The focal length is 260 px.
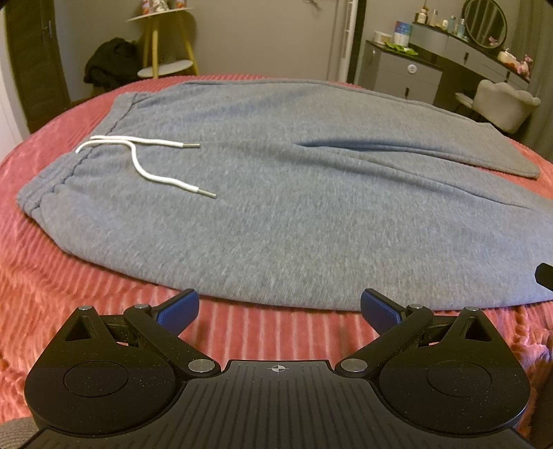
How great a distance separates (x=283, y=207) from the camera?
9.31 inches

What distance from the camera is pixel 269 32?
4.727 feet

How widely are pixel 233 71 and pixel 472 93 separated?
1702mm

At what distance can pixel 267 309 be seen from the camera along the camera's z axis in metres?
0.175

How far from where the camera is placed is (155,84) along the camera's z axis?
496mm

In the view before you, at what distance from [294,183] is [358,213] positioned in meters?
0.071

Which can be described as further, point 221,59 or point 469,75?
point 221,59

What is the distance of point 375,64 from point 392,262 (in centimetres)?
145.8

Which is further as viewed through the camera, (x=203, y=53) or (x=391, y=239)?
(x=203, y=53)

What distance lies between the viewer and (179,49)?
1482 millimetres

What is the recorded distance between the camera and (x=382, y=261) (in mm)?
204

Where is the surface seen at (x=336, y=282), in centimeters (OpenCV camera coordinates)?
(4.3, 4.1, 19.0)

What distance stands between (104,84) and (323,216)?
6.268ft

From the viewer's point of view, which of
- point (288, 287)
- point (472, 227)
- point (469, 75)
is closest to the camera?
point (288, 287)

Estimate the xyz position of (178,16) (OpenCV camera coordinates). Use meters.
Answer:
(-0.704, -1.474, 1.242)

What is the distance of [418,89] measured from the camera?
1.214 meters

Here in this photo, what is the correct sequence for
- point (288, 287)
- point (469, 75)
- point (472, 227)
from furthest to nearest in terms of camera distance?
point (469, 75), point (472, 227), point (288, 287)

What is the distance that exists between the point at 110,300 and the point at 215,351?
9.4 centimetres

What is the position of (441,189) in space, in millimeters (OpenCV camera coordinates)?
(201, -48, 273)

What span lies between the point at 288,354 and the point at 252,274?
6.4cm

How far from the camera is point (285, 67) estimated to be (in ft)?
5.390

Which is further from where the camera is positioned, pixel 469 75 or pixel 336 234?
pixel 469 75

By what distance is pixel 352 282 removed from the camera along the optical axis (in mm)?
191
